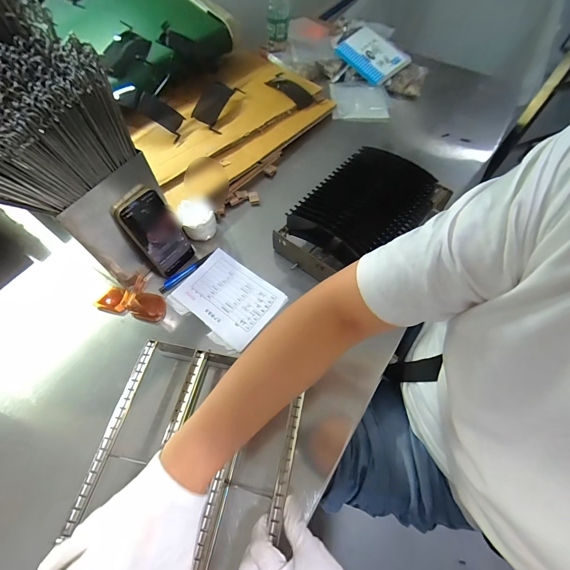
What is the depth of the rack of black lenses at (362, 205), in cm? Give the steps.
Endpoints: (293, 264), (418, 166)
True size ≈ 29.6 cm
Size in pixels = √((418 - 293)² + (264 - 166)²) = 159 px
Focal length ≈ 300 px
Depth = focal length × true size / size in pixels = 300 × 29.6 / 159 = 55.8 cm
